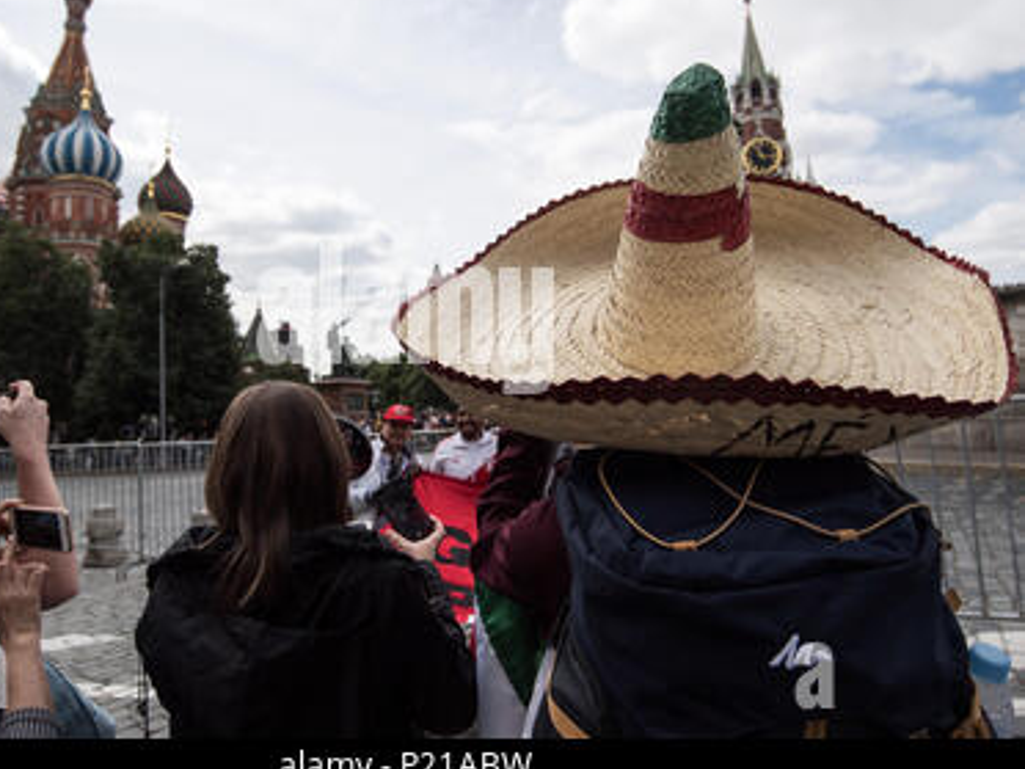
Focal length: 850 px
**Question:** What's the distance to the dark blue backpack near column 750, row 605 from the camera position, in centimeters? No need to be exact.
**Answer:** The dark blue backpack near column 750, row 605 sits about 121 cm away.

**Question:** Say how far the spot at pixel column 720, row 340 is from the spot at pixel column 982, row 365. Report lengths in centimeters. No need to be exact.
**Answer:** roughly 48 cm

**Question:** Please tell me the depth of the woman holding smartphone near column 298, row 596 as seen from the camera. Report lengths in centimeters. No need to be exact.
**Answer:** About 138 cm from the camera.

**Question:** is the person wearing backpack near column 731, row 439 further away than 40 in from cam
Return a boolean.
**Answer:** True

